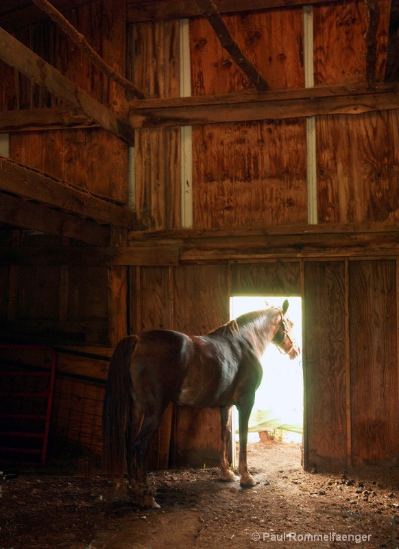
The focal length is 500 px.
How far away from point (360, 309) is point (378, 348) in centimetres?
50

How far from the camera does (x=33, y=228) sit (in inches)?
188

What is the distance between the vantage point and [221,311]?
616 centimetres

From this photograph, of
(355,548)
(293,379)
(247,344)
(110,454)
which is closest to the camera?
(355,548)

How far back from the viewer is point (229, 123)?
6.25 m

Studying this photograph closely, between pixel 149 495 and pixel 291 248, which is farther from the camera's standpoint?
pixel 291 248

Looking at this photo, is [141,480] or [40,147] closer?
[141,480]

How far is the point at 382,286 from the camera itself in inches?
229

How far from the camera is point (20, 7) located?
21.4ft

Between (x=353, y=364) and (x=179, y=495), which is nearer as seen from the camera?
(x=179, y=495)

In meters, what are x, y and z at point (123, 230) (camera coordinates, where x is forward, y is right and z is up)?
(6.31, -0.95, 0.55)

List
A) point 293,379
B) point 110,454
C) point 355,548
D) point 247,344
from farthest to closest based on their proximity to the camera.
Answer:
point 293,379 > point 247,344 > point 110,454 > point 355,548

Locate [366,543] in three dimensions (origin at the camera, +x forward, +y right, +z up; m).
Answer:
(3.82, 1.27, -2.04)

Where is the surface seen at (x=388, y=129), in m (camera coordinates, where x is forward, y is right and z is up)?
(5.88, 2.21, 1.70)

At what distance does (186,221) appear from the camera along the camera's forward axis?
20.7ft

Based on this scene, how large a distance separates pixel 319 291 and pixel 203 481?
2.51m

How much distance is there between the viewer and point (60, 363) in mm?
6285

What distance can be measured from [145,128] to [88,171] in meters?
0.94

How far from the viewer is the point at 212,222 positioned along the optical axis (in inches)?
245

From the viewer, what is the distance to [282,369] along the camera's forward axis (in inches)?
352

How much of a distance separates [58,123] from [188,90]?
173cm

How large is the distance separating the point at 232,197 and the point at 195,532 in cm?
376

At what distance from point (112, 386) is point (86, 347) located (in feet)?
6.03
